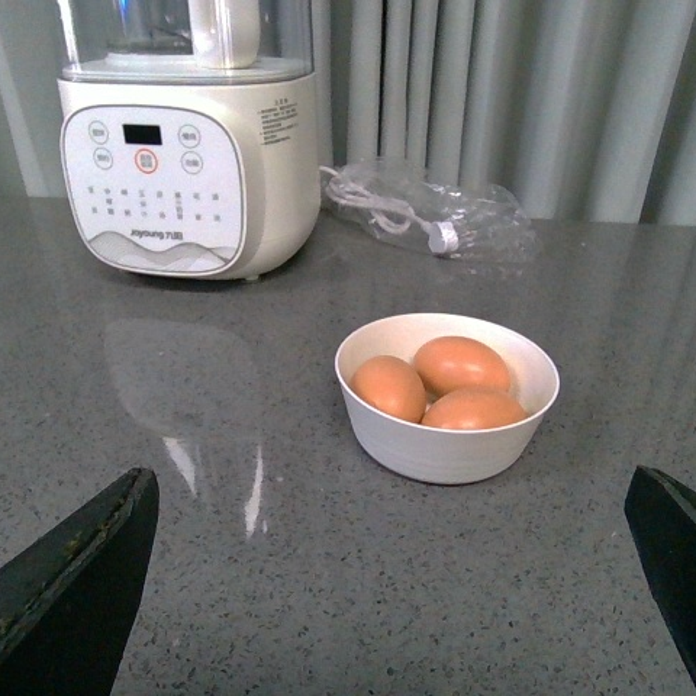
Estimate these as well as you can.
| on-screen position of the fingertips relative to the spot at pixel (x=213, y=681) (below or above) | above |
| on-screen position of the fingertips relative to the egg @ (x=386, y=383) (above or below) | below |
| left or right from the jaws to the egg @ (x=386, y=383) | right |
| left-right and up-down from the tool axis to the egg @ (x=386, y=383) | right by 0.02 meters; down by 0.10 meters |
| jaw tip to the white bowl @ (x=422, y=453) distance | 0.18 meters |
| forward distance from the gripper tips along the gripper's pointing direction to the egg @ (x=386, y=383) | 0.18 meters |
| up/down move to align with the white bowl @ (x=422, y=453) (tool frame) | down by 0.11 meters |
